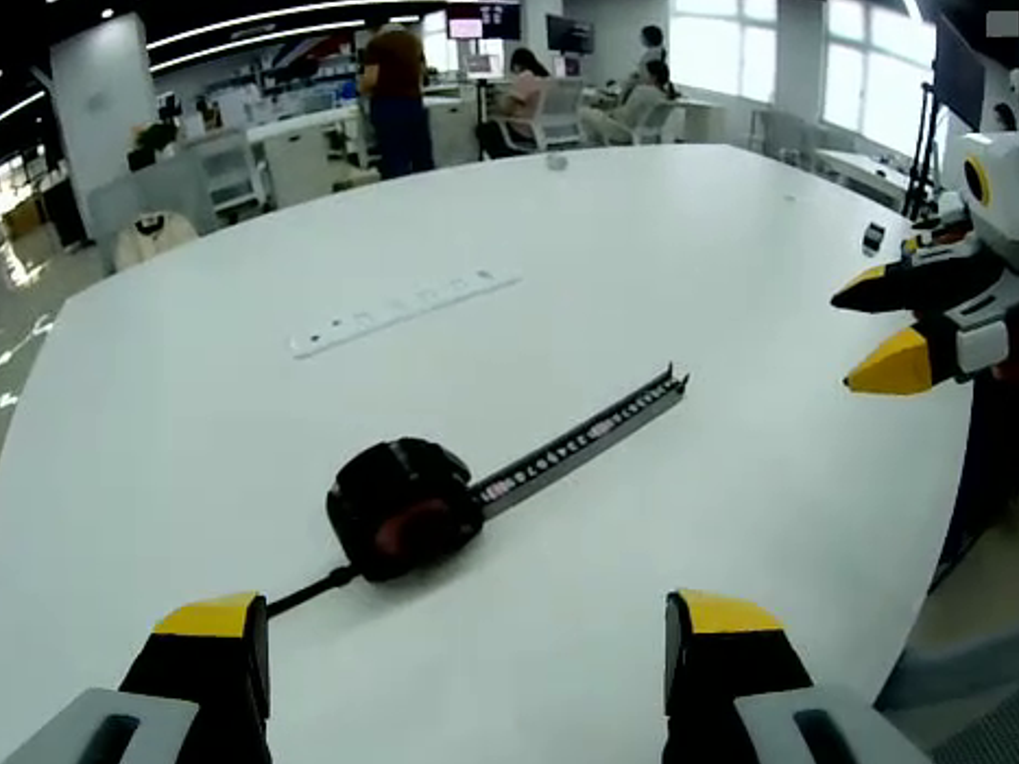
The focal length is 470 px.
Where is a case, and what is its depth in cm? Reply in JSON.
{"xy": [402, 503], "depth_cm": 23.8}
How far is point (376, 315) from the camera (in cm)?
52.7
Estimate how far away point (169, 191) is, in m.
1.189
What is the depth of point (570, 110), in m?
2.843
